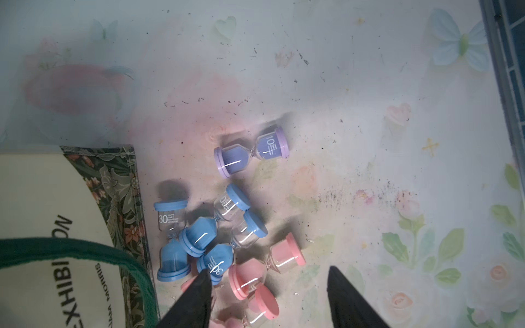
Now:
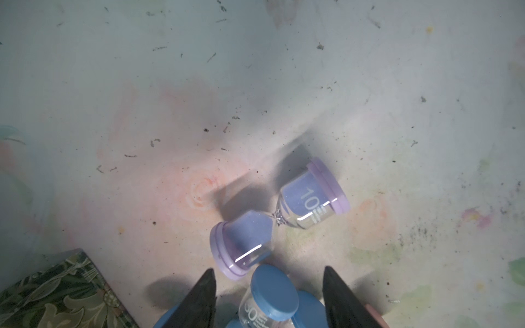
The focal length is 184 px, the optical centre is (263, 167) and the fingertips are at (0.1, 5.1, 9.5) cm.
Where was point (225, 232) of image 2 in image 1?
[223, 150]
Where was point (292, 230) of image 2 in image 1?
[258, 171]
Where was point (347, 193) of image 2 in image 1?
[294, 159]
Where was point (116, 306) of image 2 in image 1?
[136, 188]
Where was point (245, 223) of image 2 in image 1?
[234, 150]
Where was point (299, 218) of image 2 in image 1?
[263, 152]
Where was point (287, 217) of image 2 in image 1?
[257, 152]
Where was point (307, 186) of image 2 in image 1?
[271, 136]
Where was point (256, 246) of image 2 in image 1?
[238, 161]
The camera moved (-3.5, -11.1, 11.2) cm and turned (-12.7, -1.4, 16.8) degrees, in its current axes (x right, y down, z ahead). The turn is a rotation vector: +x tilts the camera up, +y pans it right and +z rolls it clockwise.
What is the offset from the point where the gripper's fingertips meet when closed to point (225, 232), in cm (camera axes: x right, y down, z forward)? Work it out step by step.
In image 1: (223, 150)
Lens distortion: small
Without the rotation = (223, 150) rotated by (12.7, 1.4, -16.8) degrees = (217, 120)
Parallax in y = 120 - 232 = -112 px
Pixels from centre = 120 - 167 = -47 px
Depth = (focal length * move down - pixels from centre * move ahead) / parallax = (184 * (-11.1) - (-47) * 11.2) / (-112) = (-2042.4 - (-526.4)) / (-112) = -1516 / (-112) = 13.5 cm
Right of the camera: about -2.8 cm
Down from the camera: about 4.4 cm
Offset = (right, down, depth) - fingertips = (-2.8, 4.4, 13.5) - (0.1, 5.1, 9.5) = (-2.9, -0.7, 4.0) cm
If I closed now, would that point be between the fingertips? no
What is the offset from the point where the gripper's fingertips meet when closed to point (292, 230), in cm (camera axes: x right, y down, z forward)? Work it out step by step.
In image 1: (258, 171)
Lens distortion: small
Without the rotation = (258, 171) rotated by (12.7, 1.4, -16.8) degrees = (258, 131)
Parallax in y = 131 - 230 = -99 px
Pixels from centre = 131 - 167 = -36 px
Depth = (focal length * move down - pixels from centre * move ahead) / parallax = (184 * (-11.1) - (-36) * 11.2) / (-99) = (-2042.4 - (-403.2)) / (-99) = -1639.2 / (-99) = 16.6 cm
Right of the camera: about 2.6 cm
Down from the camera: about 5.3 cm
Offset = (right, down, depth) - fingertips = (2.6, 5.3, 16.6) - (0.1, 5.1, 9.5) = (2.5, 0.2, 7.1) cm
If I closed now, would that point be between the fingertips? no
